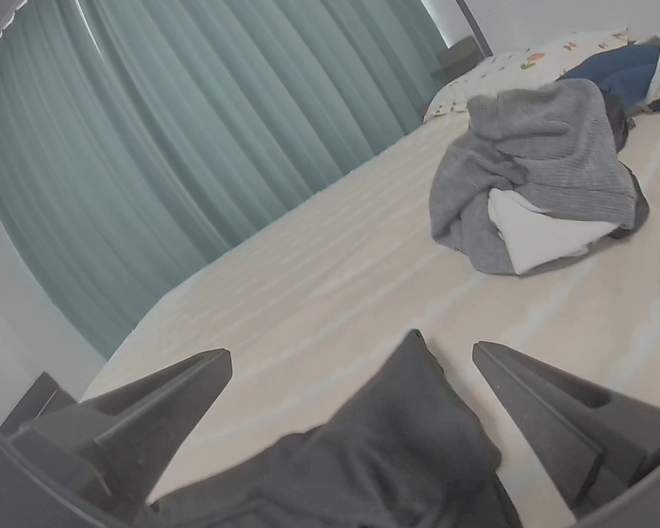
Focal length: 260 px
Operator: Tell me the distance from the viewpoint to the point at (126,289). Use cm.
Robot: about 156.7cm
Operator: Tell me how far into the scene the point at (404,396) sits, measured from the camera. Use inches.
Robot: about 6.2in
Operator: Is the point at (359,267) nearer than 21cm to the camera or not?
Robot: no
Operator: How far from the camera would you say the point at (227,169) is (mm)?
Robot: about 1287mm
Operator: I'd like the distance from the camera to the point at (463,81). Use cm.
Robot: about 72.8cm
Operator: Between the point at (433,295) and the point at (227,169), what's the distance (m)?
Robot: about 1.326m
